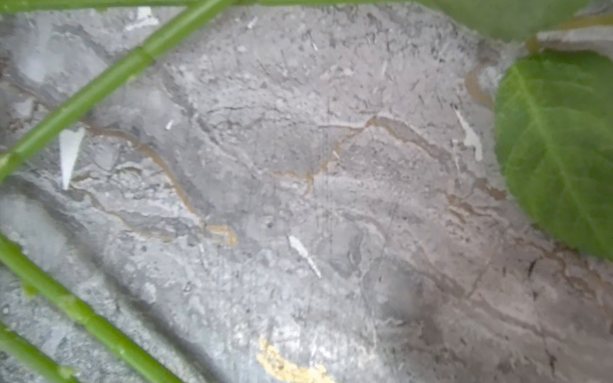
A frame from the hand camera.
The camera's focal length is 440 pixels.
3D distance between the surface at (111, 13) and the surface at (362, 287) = 0.110 metres
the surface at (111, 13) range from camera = 0.151 metres
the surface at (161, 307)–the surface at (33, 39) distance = 0.091 metres
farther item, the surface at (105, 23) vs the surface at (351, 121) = the surface at (105, 23)
